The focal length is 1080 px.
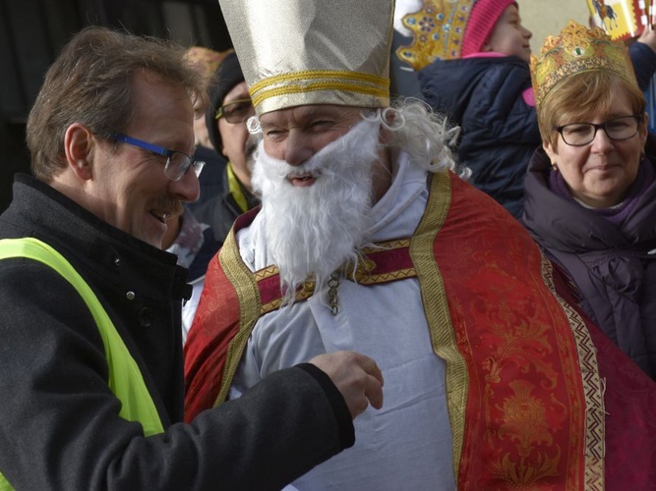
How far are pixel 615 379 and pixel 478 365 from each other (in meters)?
0.41

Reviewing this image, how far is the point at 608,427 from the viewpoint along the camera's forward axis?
3055 millimetres

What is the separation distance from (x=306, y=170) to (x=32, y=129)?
44.9 inches

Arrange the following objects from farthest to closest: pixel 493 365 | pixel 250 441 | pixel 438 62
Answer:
pixel 438 62, pixel 493 365, pixel 250 441

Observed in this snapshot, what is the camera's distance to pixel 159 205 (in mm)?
2476

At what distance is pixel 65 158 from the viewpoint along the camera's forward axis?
2.35 metres

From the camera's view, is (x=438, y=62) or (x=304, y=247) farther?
(x=438, y=62)

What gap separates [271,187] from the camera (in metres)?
3.44

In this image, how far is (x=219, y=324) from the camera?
3289 millimetres

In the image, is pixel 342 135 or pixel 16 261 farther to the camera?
pixel 342 135

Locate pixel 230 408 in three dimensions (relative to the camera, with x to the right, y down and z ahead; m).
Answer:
(-0.18, 0.30, 1.99)

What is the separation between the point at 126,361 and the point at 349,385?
45cm

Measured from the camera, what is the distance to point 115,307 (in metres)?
2.32

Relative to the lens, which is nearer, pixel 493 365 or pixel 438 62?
pixel 493 365

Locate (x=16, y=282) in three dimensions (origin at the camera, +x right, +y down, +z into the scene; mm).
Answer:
(-571, 68, 1988)

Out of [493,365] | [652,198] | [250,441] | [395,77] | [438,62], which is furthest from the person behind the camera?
[395,77]

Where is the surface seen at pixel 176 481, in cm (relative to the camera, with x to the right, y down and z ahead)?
(-26, 41, 188)

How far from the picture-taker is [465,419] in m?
3.05

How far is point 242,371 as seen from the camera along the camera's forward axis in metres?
3.25

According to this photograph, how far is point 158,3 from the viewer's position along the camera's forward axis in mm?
8788

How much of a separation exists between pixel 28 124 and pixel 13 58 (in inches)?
237

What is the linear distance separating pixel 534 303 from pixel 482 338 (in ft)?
0.64

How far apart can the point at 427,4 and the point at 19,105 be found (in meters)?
4.05
